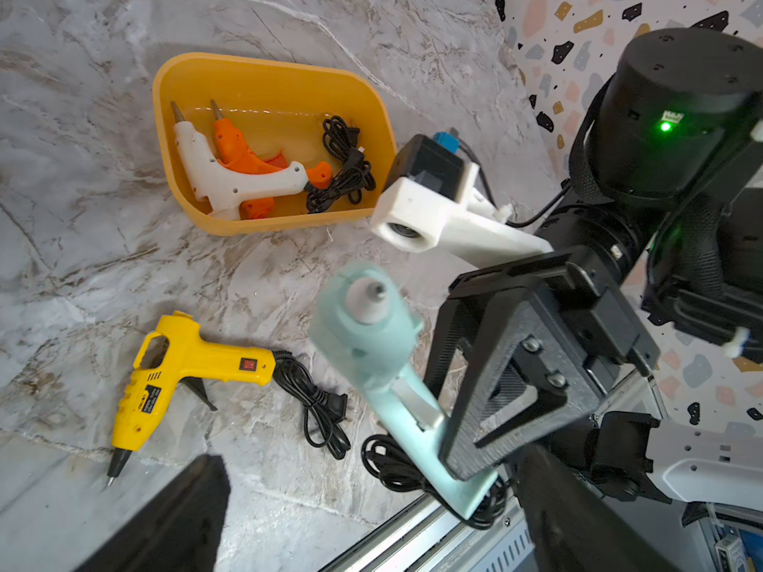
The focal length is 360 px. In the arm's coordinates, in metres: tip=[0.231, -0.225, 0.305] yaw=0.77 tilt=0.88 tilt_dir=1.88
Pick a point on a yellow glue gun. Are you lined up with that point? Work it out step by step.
Yellow glue gun: at (195, 359)
Where the gripper would land if lowered vertically: (229, 406)
Error right in the image ~ -0.036 m
Error up in the image ~ 0.039 m
Image right, in the arm's axes = (cos(yaw), sin(yaw)) = (cos(0.77), sin(0.77)) = (0.718, 0.696)
Image up, in the arm's axes = (-sin(yaw), cos(yaw)) = (-0.696, 0.718)
Move = error right * image right + error up * image up = -0.036 * (0.718, 0.696) + 0.039 * (-0.696, 0.718) = (-0.053, 0.003) m
New position = tip + move = (0.231, -0.225) + (-0.053, 0.003) = (0.178, -0.222) m
Distance to move = sqrt((-0.053)**2 + 0.003**2) = 0.053 m
Lined up (within 0.02 m)? 0.053 >= 0.02, so no
